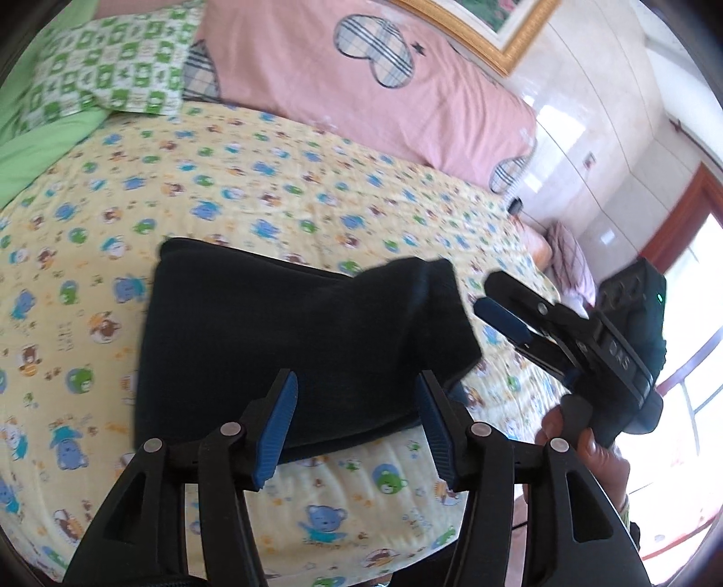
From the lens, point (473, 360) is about 177 mm away.
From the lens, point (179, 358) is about 143 mm away.
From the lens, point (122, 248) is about 209 mm away.
